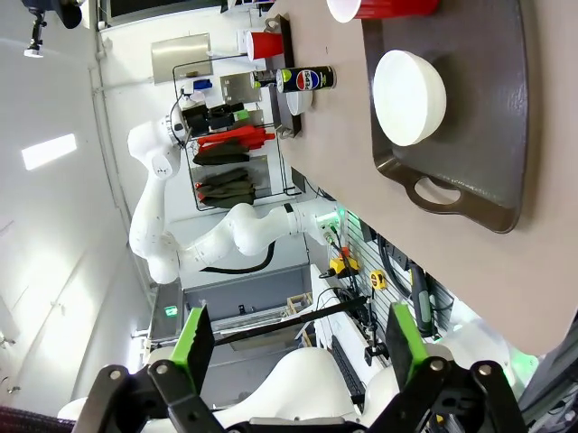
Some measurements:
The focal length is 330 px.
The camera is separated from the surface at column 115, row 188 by 3.76 metres.
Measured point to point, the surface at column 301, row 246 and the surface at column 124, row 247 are 2.53 metres apart.
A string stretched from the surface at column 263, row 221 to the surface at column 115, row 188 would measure 3.46 metres.
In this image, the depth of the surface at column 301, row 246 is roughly 4.92 metres.
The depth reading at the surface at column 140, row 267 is 4.10 metres.
